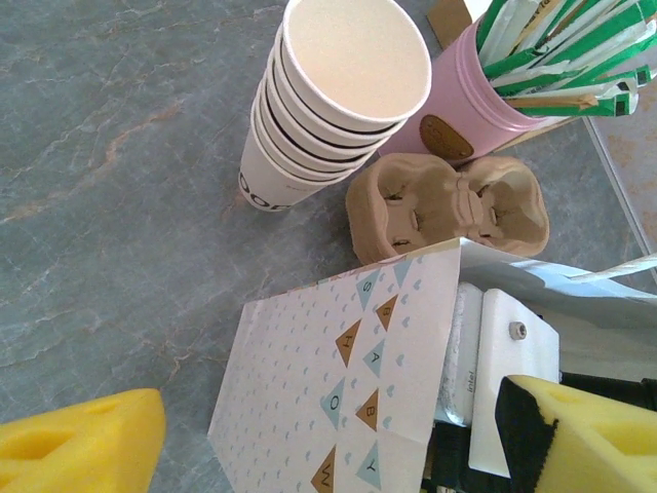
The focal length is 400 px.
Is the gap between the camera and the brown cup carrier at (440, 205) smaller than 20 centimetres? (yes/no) no
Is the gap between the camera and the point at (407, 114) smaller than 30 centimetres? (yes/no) yes
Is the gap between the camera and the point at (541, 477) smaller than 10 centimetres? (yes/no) yes
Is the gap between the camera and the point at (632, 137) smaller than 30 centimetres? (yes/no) no
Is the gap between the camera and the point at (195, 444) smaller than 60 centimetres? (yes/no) yes
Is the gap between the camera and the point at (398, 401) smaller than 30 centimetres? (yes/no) yes
